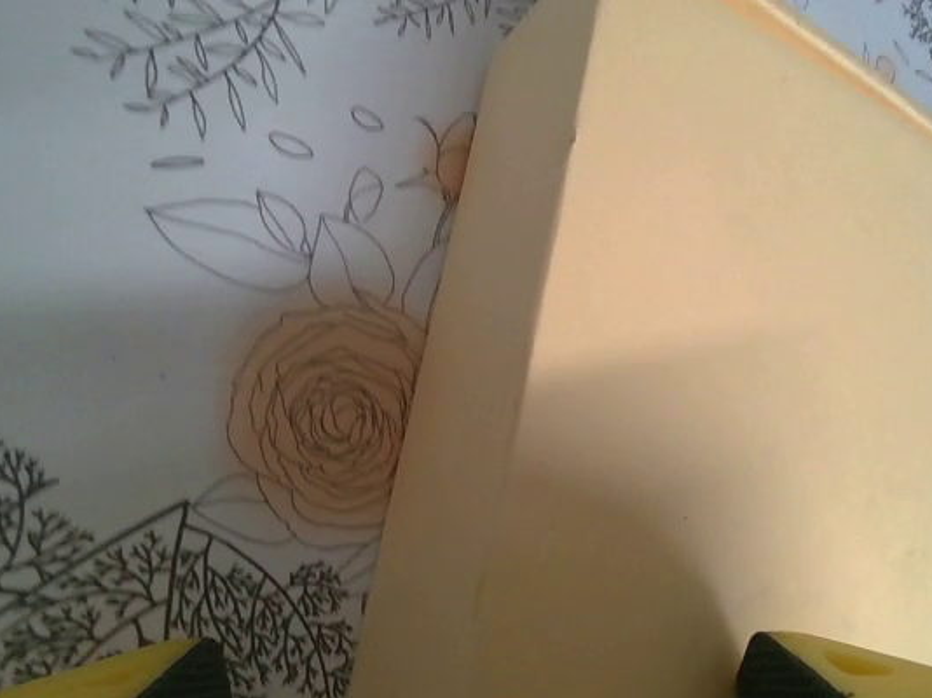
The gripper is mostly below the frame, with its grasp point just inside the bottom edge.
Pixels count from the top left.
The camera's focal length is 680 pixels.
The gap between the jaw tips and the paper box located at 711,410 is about 2 inches.
